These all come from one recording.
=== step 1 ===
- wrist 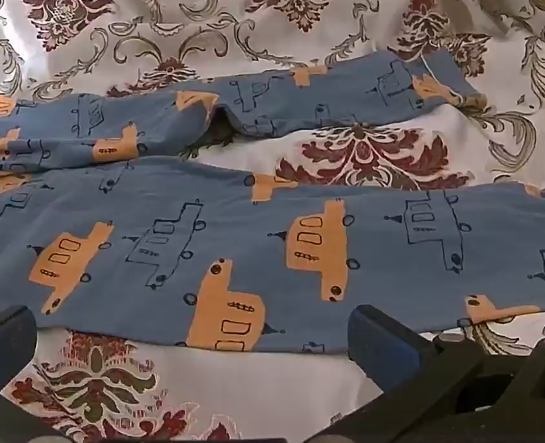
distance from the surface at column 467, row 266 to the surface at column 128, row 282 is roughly 22.1 cm
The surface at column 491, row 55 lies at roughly 48.4 cm from the camera.
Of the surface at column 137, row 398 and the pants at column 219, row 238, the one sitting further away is the pants at column 219, row 238.
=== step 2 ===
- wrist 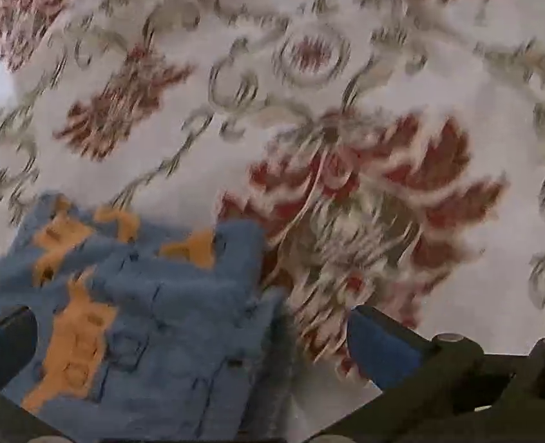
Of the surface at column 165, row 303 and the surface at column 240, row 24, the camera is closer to the surface at column 165, row 303.
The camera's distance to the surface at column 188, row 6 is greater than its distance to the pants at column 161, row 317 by 29.2 cm.
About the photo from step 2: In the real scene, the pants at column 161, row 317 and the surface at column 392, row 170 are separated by 14.3 cm, point to point.
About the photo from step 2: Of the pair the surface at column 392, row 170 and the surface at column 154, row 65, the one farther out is the surface at column 154, row 65.
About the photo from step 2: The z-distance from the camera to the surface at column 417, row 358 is 9.5 cm.
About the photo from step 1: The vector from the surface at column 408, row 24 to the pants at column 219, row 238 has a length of 44.3 cm.
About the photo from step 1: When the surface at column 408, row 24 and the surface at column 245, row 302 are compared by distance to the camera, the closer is the surface at column 245, row 302.
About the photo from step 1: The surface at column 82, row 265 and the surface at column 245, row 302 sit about 12.2 cm from each other.
